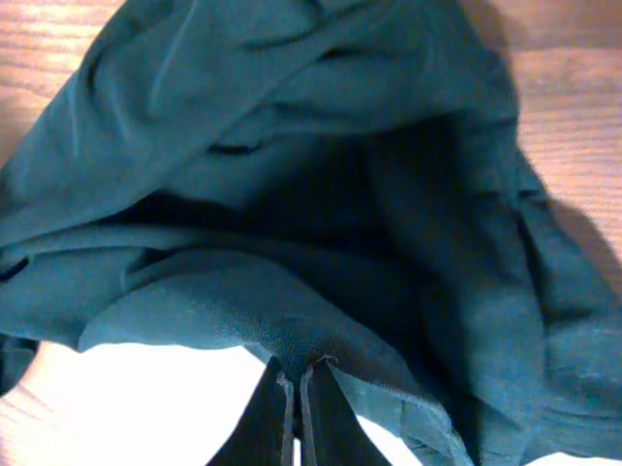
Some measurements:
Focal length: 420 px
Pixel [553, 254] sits twenty-one centimetres from the camera.
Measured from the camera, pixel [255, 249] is twenty-five centimetres away.
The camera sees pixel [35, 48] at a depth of thirty centimetres.
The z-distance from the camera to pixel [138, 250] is twenty-six centimetres.
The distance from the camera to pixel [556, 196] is twenty-one centimetres.
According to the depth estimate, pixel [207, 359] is twenty-nine centimetres from the camera.
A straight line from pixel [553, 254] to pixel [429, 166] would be seven centimetres long.
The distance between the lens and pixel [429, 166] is twenty-two centimetres.
